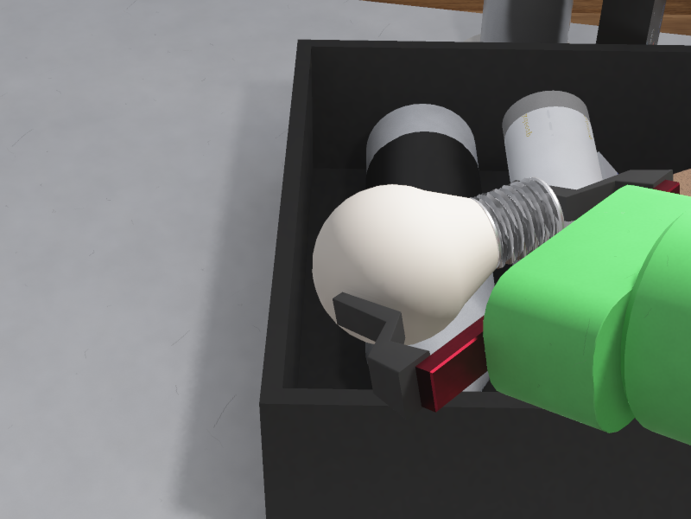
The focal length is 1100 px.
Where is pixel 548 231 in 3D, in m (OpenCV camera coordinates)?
(0.066, -0.009, 0.357)

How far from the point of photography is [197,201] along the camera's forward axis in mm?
914

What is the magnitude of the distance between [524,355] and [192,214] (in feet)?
2.100

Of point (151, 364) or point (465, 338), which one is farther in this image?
point (151, 364)

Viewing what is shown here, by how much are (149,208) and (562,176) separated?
362mm

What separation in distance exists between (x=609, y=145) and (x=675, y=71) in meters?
0.083

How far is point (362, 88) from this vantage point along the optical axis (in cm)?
89.8

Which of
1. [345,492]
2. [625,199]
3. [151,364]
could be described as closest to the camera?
[625,199]

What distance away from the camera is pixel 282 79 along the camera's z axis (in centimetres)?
107.3

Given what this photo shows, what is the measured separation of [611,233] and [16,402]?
53.1 cm

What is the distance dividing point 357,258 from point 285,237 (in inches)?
14.01

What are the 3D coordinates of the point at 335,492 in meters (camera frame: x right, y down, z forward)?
(-0.006, 0.131, 0.618)

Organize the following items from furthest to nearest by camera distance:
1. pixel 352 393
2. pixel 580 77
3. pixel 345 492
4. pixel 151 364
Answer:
pixel 580 77, pixel 151 364, pixel 345 492, pixel 352 393

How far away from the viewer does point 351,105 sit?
0.908 meters

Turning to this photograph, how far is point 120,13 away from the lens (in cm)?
117.8

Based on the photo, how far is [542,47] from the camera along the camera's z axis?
2.877ft

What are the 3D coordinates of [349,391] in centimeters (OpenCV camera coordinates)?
(0.2, 7.0, 58.1)

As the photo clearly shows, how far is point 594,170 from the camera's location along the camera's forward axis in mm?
719

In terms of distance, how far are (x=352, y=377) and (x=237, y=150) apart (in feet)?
0.992

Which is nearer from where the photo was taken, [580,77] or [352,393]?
[352,393]

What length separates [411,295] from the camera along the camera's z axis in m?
0.329

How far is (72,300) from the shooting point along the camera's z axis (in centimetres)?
81.7

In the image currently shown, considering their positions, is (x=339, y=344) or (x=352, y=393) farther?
(x=339, y=344)
